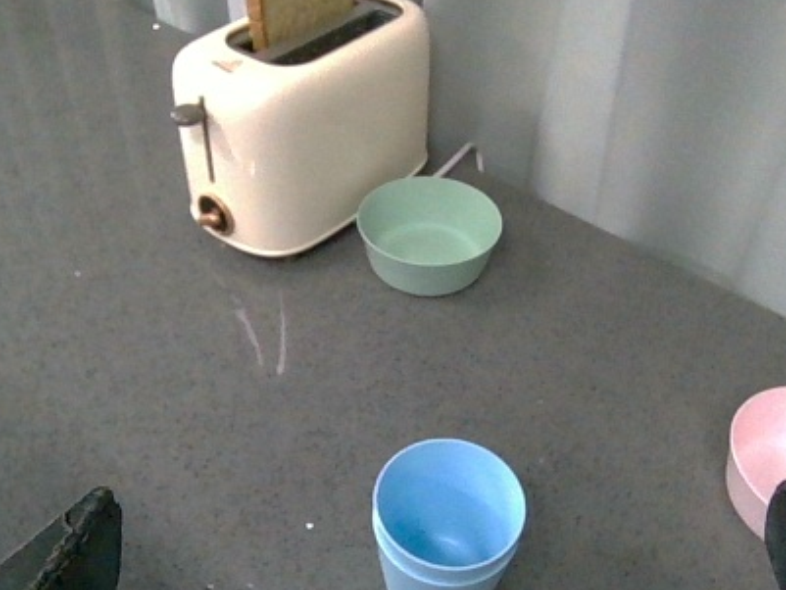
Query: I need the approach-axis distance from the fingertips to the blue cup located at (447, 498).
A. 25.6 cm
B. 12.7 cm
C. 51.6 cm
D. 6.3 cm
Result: A
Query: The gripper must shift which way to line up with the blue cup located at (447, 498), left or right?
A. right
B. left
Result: A
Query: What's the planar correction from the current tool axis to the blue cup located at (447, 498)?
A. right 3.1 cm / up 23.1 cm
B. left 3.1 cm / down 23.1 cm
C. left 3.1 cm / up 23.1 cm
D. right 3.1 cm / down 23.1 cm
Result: D
